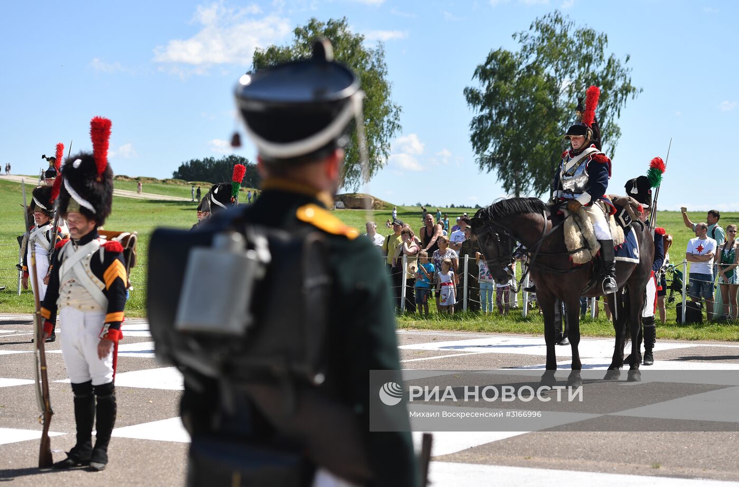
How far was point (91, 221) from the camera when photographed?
6.45 meters

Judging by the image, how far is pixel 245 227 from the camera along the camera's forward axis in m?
2.38

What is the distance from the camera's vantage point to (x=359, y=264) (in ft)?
8.00

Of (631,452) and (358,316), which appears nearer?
(358,316)

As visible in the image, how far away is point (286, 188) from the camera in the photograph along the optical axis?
2.54m

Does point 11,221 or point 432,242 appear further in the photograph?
point 11,221

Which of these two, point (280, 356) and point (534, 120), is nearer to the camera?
point (280, 356)

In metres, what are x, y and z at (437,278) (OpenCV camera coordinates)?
(1.39, 0.73, 18.11)

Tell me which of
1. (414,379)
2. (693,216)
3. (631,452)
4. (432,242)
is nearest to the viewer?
(631,452)

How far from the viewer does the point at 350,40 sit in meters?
62.1

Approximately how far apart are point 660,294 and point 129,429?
1203 centimetres

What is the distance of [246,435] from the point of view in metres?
2.50

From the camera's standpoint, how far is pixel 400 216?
63.9 meters

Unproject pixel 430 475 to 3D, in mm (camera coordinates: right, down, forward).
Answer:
(421, 1587, 6051)

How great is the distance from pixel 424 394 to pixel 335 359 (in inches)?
272

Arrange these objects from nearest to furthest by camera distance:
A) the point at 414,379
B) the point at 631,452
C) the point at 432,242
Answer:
1. the point at 631,452
2. the point at 414,379
3. the point at 432,242

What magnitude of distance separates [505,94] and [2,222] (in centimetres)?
3381

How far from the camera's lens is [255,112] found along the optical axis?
2.53 meters

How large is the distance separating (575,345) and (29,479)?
6297 millimetres

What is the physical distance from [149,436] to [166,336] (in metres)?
5.11

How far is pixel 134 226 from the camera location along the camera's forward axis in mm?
53250

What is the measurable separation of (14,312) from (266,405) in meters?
19.3

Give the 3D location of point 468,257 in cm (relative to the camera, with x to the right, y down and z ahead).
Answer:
(203, 28, 1808)
